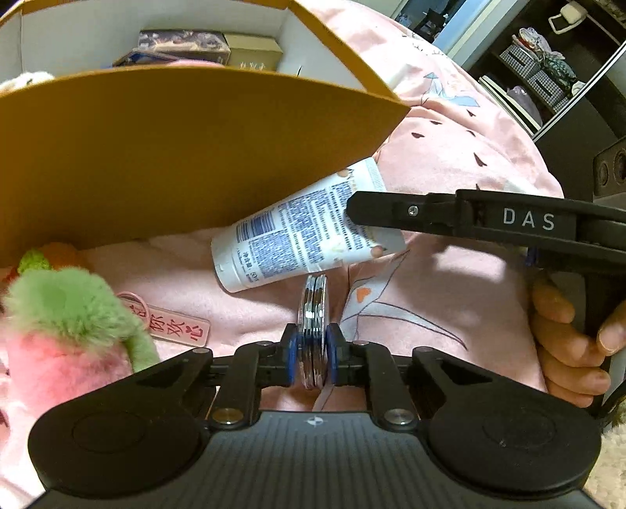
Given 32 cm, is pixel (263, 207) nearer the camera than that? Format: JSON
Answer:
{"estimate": true}
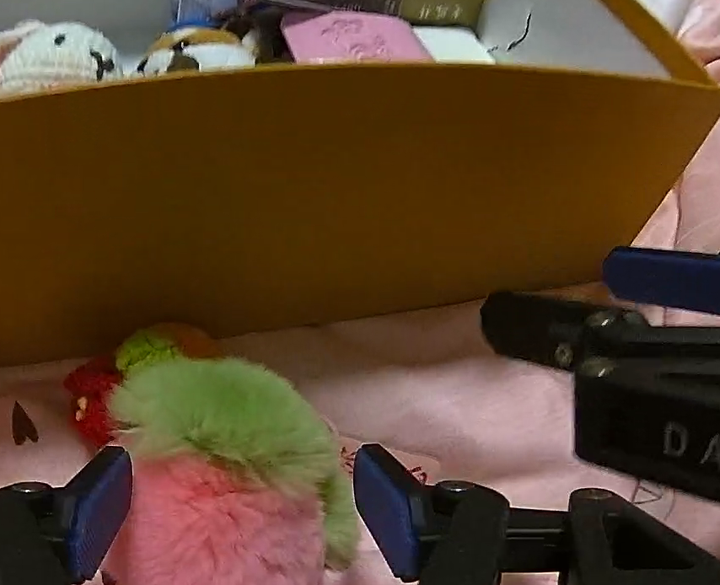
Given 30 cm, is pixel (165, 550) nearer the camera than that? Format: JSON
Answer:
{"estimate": true}
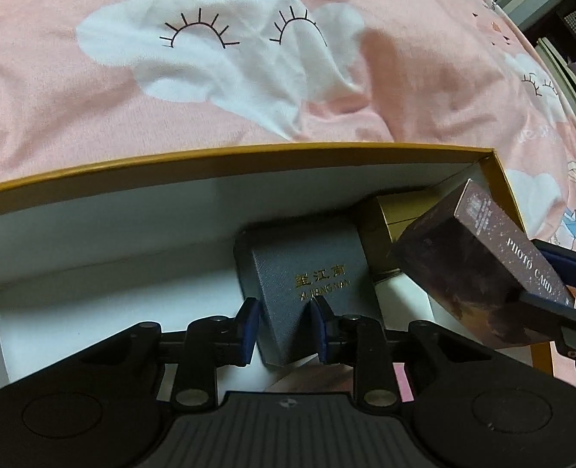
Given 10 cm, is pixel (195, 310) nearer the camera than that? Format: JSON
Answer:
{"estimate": false}
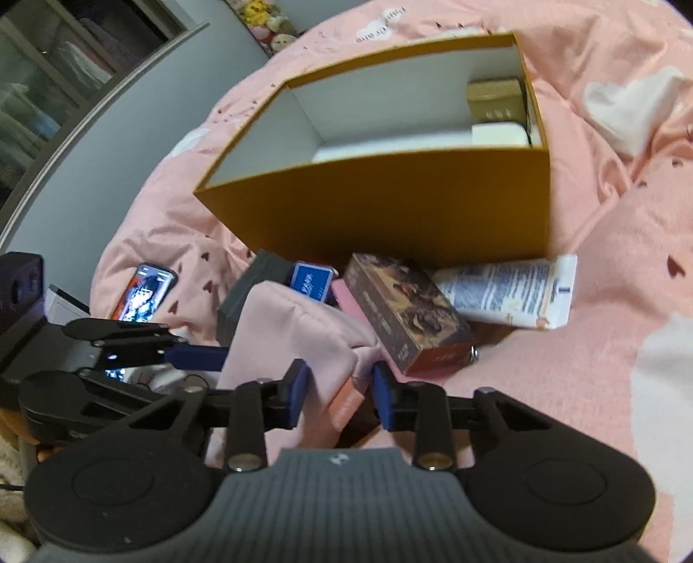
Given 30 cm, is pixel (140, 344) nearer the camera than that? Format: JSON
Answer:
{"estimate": true}
